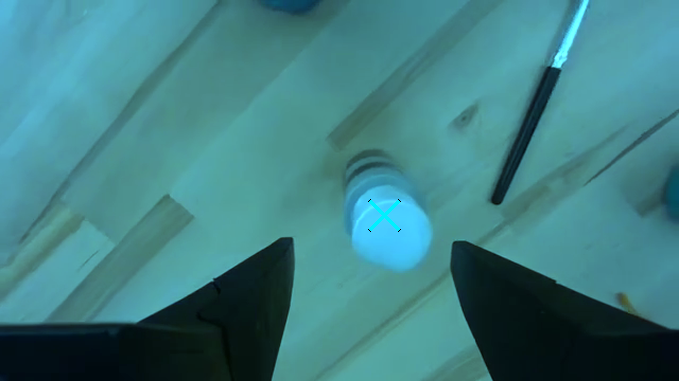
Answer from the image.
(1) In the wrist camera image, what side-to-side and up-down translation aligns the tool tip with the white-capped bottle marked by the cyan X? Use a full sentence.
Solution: The lateral and vertical move bringing the gripper in line with the white-capped bottle marked by the cyan X is 0.4 centimetres right and 1.0 centimetres up.
